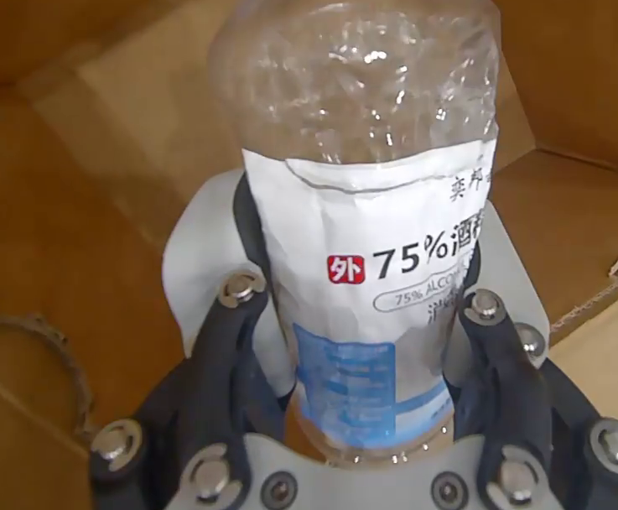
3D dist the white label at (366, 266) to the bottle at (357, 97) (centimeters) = 4
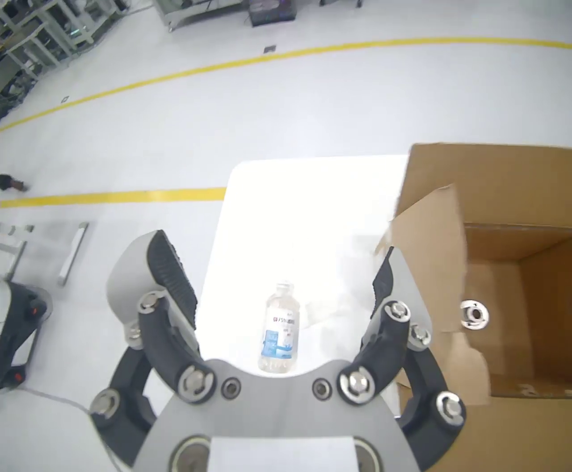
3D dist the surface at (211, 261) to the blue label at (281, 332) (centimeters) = 27
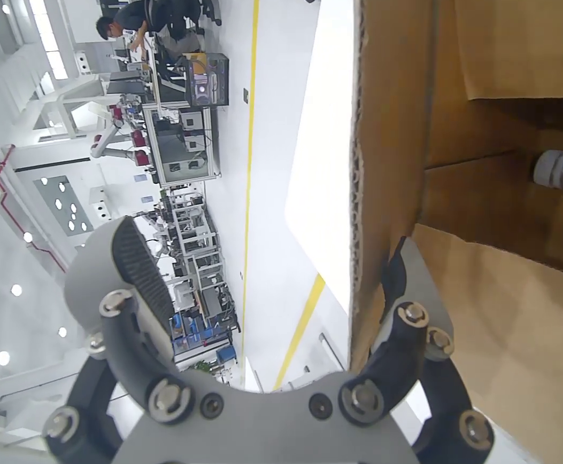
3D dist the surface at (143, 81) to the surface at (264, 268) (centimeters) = 251
